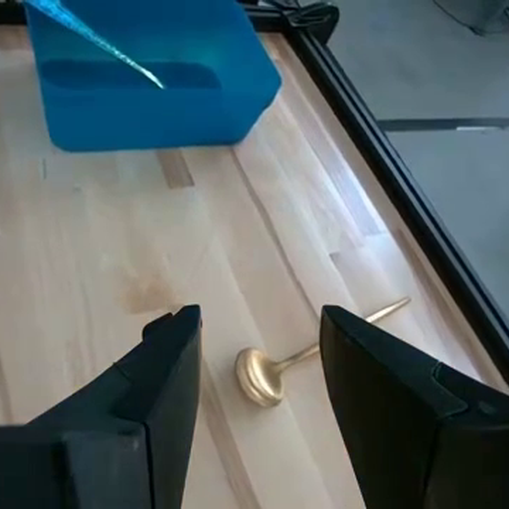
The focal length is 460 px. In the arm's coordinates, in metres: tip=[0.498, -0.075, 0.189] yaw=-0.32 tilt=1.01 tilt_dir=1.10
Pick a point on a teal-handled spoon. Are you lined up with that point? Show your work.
Teal-handled spoon: at (91, 34)
Spot straight below the gripper: (164, 475)
Gap right in the image ≈ -0.095 m
Gap up in the image ≈ 0.306 m
Image right, in the arm's axes = (cos(yaw), sin(yaw)) = (cos(-0.32), sin(-0.32)) = (0.949, -0.315)
Image up, in the arm's axes = (-sin(yaw), cos(yaw)) = (0.315, 0.949)
Move = gap right · image right + gap up · image up = -0.095 · (0.949, -0.315) + 0.306 · (0.315, 0.949) = (0.006, 0.320) m
Goal = tip + move = (0.498, -0.075) + (0.006, 0.320) = (0.504, 0.245) m
Length of the move = √(0.006² + 0.320²) = 0.320 m
Lined up (within 0.02 m)? 0.320 ≥ 0.02, so no
